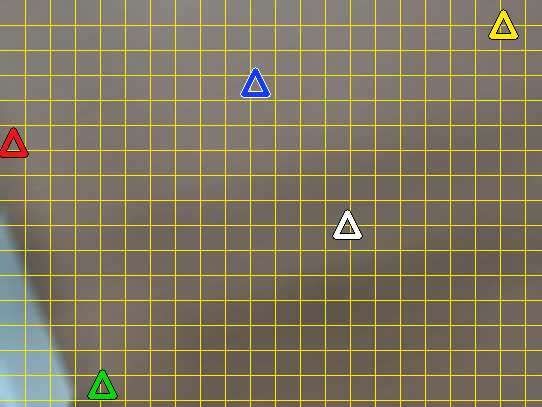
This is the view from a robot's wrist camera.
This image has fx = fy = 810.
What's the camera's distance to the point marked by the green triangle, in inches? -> 23.7
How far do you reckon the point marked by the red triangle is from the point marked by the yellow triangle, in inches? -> 13.2
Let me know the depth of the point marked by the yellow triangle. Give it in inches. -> 20.4
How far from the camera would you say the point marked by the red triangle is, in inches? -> 22.1
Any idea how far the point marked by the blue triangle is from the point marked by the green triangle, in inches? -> 9.8
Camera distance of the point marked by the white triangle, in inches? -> 22.0
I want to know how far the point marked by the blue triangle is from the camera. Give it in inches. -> 21.2
